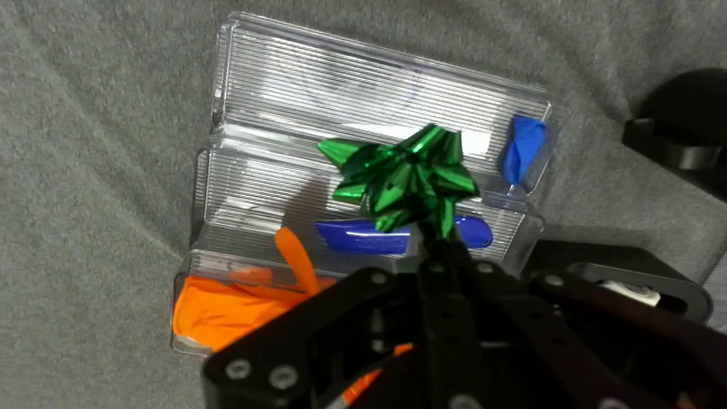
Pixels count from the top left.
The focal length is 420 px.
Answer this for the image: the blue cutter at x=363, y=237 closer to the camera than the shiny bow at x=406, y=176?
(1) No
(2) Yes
(1) No
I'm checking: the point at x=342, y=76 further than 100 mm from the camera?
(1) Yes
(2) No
(1) Yes
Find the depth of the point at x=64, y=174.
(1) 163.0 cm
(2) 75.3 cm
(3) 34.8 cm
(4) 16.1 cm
(3) 34.8 cm
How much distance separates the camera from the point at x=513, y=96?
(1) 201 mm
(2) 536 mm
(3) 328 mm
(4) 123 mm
(3) 328 mm
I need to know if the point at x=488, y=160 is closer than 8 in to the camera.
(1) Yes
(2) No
(2) No
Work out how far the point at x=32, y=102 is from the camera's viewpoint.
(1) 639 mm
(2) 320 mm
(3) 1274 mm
(2) 320 mm
